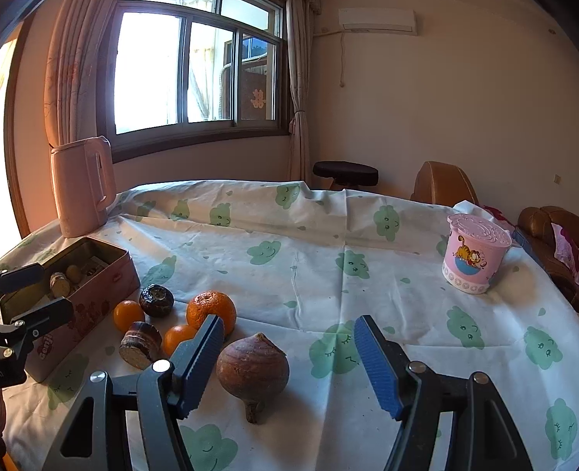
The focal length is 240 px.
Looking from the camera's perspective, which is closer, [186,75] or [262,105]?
[186,75]

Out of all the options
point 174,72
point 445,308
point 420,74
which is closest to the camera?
point 445,308

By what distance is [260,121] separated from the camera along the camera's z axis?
2.002 metres

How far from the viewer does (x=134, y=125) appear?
1069mm

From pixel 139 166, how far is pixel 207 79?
87.0 cm

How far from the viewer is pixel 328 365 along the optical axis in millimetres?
168

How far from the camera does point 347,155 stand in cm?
236.3

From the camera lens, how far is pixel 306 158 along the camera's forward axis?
7.681 feet

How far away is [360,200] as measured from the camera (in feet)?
1.278

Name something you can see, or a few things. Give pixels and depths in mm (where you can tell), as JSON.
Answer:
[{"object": "open pink tin", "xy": [104, 295], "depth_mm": 197}, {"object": "pink kettle", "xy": [84, 187]}, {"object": "pink cartoon cup", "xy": [476, 255], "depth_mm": 227}, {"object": "brown round fruit", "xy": [252, 371], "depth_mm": 124}]

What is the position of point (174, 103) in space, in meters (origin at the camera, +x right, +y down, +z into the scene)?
(-0.753, -0.891, 1.266)

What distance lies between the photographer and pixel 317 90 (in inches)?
87.71

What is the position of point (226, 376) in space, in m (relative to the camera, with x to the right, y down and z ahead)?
(-0.040, 0.087, 0.125)

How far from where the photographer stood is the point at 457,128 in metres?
1.665

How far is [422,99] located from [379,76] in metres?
0.479

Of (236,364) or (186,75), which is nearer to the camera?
(236,364)

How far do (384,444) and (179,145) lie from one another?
158.9cm

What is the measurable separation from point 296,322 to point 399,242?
224mm
